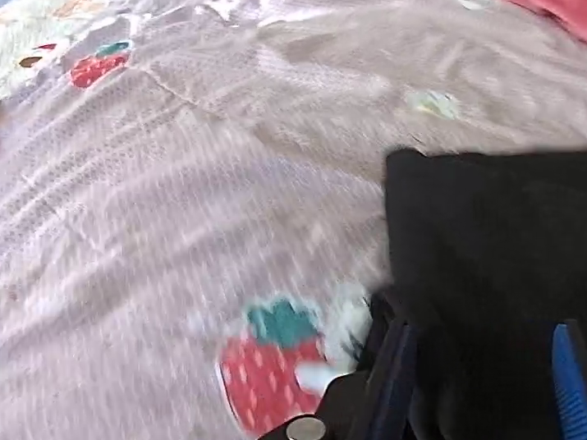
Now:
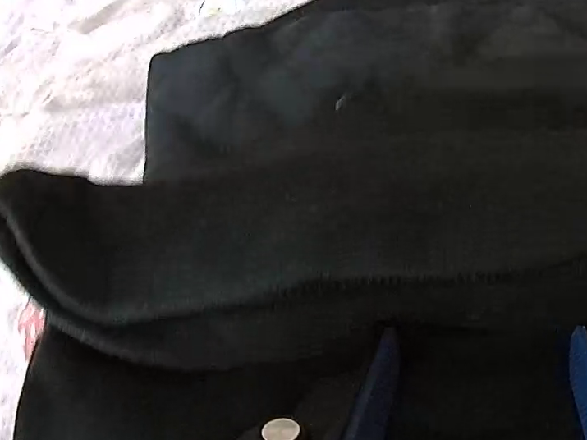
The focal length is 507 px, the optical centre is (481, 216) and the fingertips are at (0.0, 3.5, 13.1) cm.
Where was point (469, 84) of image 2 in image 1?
out of view
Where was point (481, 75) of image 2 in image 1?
out of view
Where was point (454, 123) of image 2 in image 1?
out of view
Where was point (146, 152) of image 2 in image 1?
[389, 249]
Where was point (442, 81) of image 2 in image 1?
out of view
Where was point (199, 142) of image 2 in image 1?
[460, 269]
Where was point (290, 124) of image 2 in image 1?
[548, 290]
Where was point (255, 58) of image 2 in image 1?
[514, 208]
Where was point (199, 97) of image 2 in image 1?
[459, 222]
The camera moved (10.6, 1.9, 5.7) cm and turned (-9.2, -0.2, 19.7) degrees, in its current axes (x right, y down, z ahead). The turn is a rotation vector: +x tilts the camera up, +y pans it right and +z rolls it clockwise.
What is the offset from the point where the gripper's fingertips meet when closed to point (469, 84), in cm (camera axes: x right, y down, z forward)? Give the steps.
Match in image 1: out of view, so can't triangulate
Depth: about 18.0 cm
Right of the camera = (x - centre x) * depth / focal length = (469 - 481) * 18.0 / 507 = -0.4 cm
Down from the camera = (y - centre y) * depth / focal length = (84 - 216) * 18.0 / 507 = -4.7 cm
Offset = (right, down, depth) - fingertips = (-0.4, -4.7, 18.0) - (0.0, 3.5, 13.1) = (-0.4, -8.2, 4.9) cm
Would the fingertips close on that exact spot? no
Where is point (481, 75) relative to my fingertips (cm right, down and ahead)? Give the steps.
Match in image 1: out of view, so can't triangulate
Depth: about 18.4 cm
Right of the camera: about 0.0 cm
Down from the camera: about -5.3 cm
Offset = (right, down, depth) - fingertips = (0.0, -5.3, 18.4) - (0.0, 3.5, 13.1) = (0.0, -8.8, 5.3) cm
Would the fingertips close on that exact spot? no
